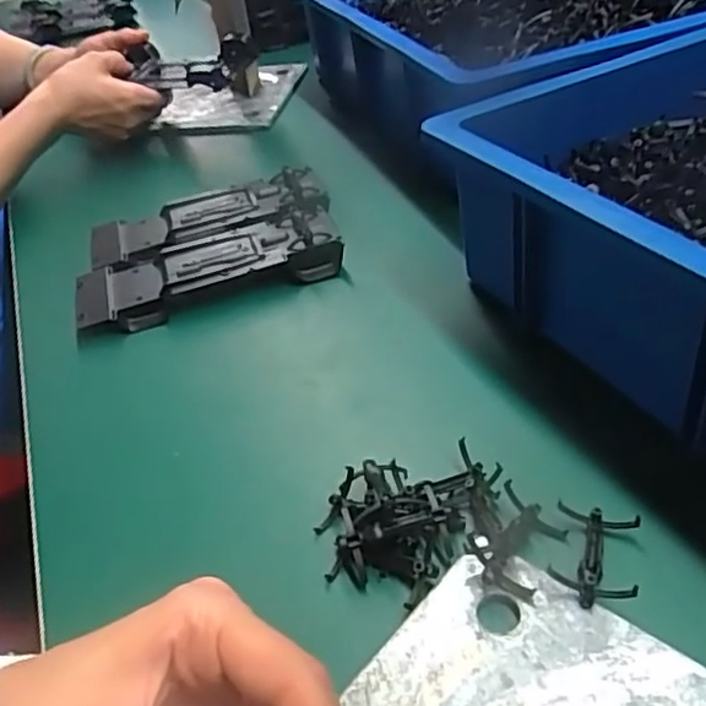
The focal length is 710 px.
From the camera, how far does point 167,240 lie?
56.7 cm

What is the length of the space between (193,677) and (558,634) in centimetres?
14.9

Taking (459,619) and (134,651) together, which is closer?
(134,651)

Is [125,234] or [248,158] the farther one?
[248,158]

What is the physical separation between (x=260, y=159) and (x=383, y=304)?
0.33 m

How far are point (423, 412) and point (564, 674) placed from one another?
0.523ft

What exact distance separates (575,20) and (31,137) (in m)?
0.50

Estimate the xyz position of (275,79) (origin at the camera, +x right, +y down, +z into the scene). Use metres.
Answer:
(-0.098, -0.343, 0.889)

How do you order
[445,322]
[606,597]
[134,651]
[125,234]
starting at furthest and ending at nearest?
[125,234]
[445,322]
[606,597]
[134,651]

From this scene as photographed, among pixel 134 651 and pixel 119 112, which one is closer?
pixel 134 651

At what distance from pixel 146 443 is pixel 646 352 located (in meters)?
0.28

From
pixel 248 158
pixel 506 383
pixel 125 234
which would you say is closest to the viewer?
pixel 506 383

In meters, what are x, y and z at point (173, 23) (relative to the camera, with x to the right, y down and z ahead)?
(-0.374, -0.685, 1.476)

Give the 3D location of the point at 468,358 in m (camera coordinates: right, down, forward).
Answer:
(0.070, 0.003, 0.428)

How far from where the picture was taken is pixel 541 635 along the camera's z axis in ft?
0.93

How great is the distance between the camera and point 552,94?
46.0 cm

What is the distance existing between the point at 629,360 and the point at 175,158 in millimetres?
563

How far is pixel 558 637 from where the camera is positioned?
11.12 inches

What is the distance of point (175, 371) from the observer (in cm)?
46.6

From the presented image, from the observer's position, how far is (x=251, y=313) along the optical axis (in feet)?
1.66

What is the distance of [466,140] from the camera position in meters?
0.41

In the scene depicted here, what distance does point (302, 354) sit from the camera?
1.524 feet

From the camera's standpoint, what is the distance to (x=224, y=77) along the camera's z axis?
0.69 meters
